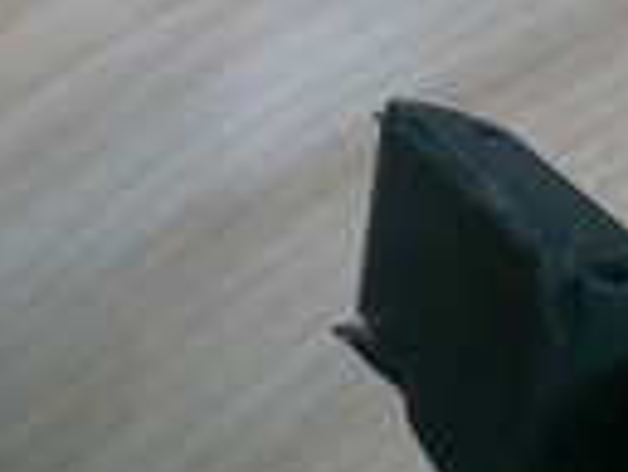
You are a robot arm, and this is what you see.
Input: What is the depth value of the spot at <576, 114>, in centimetres? Round it. Number only.
Output: 21
Input: Less than 33 centimetres between the lens and the spot at <192, 138>?
Output: Yes.
Input: Give me the direct distance from the spot at <576, 114> to the spot at <479, 138>. Give it in centimetres. Round it. Number only.
Output: 11
Input: i need the depth for the spot at <372, 440>
Give it in centimetres. Round it. Number only.
Output: 17
Input: Find the depth of the spot at <182, 450>. Give it in centimetres. Round it. Number only.
Output: 16
